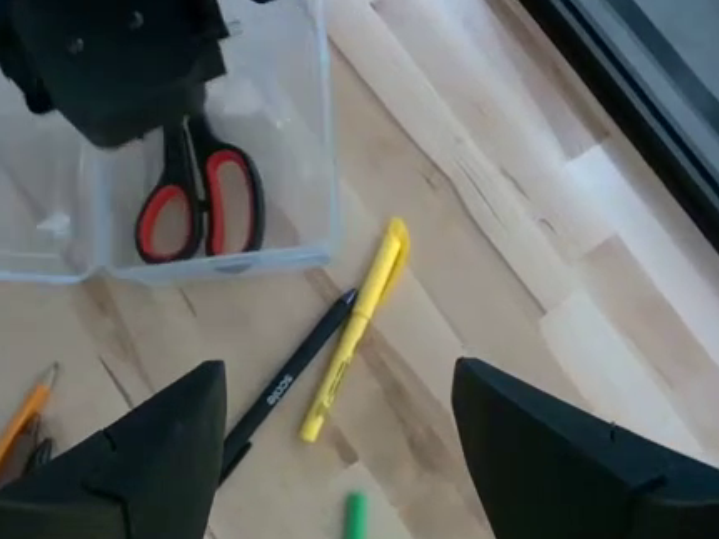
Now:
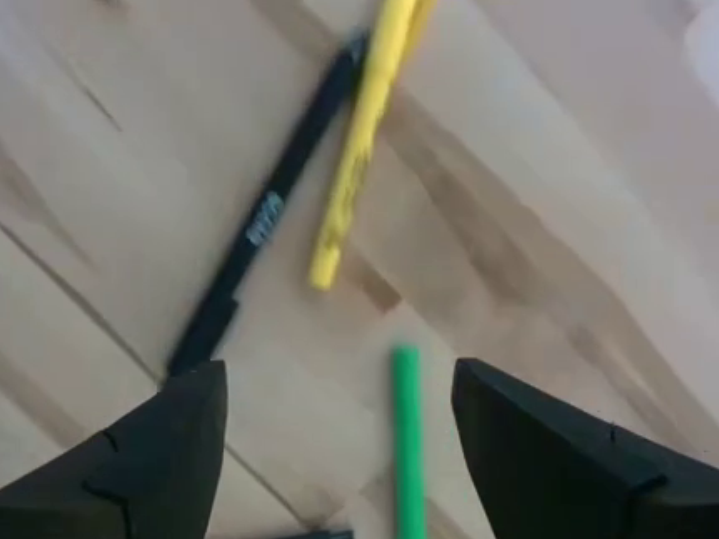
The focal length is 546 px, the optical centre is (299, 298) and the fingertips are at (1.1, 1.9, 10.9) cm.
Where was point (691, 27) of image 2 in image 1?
[543, 319]
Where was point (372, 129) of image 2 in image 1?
[353, 346]
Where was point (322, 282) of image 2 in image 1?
[310, 437]
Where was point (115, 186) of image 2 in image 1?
[187, 352]
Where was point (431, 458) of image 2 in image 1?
out of view
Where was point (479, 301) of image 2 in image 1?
[410, 468]
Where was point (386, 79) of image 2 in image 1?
[365, 318]
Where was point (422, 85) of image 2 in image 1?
[386, 326]
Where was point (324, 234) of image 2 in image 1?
[315, 406]
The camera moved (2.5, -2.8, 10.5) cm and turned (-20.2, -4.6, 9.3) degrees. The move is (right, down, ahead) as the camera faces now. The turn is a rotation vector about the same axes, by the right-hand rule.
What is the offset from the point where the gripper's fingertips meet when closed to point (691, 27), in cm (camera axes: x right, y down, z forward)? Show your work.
Same point in image 1: (543, 319)
Lens distortion: small
Without the rotation = (543, 319) rotated by (20.2, 4.6, -9.3) degrees = (600, 69)
Disparity in x = 600 - 691 = -91 px
Pixels from centre = 600 - 299 = 301 px
Depth = (focal length * move right - pixels from centre * move ahead) / disparity = (546 * 2.5 - 301 * 10.5) / (-91) = (1365 - 3160.5) / (-91) = -1795.5 / (-91) = 19.7 cm
Right of the camera ≈ 14.4 cm
Down from the camera ≈ -9.9 cm
Offset = (right, down, depth) - fingertips = (14.4, -9.9, 19.7) - (1.1, 1.9, 10.9) = (13.3, -11.8, 8.8) cm
Between the fingers? no
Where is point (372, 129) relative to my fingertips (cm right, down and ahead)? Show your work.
Same point in image 1: (353, 346)
Lens distortion: small
Without the rotation = (353, 346) rotated by (20.2, 4.6, -9.3) degrees = (392, 136)
Disparity in x = 392 - 372 = 20 px
Pixels from centre = 392 - 299 = 93 px
Depth = (focal length * move right - pixels from centre * move ahead) / disparity = (546 * 2.5 - 93 * 10.5) / 20 = (1365 - 976.5) / 20 = 388.5 / 20 = 19.4 cm
Right of the camera = (x - centre x) * depth / focal length = (372 - 299) * 19.4 / 546 = 2.6 cm
Down from the camera = (y - centre y) * depth / focal length = (129 - 298) * 19.4 / 546 = -6.0 cm
Offset = (right, down, depth) - fingertips = (2.6, -6.0, 19.4) - (1.1, 1.9, 10.9) = (1.5, -7.9, 8.5) cm
Between the fingers? no
